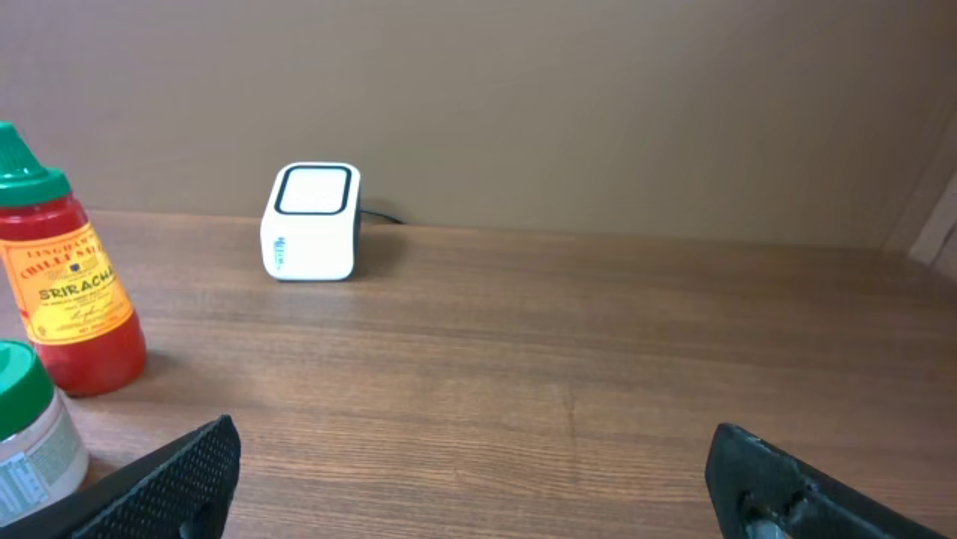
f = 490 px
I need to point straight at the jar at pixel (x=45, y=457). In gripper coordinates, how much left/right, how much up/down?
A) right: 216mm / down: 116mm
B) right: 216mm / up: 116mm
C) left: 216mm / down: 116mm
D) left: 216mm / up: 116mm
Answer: C)
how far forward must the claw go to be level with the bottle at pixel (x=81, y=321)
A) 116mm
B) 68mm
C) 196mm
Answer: C)
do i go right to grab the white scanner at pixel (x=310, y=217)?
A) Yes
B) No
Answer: B)
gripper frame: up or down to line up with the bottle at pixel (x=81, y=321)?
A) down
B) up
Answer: A)
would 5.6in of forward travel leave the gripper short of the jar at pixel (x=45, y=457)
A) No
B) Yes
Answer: A)
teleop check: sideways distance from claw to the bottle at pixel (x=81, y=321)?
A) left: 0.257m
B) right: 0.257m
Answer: A)
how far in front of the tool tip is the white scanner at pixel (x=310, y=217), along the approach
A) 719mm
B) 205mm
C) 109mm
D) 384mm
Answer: D)
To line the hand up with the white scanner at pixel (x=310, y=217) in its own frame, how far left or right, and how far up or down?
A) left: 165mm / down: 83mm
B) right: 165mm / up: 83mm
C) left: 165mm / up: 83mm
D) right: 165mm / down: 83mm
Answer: A)
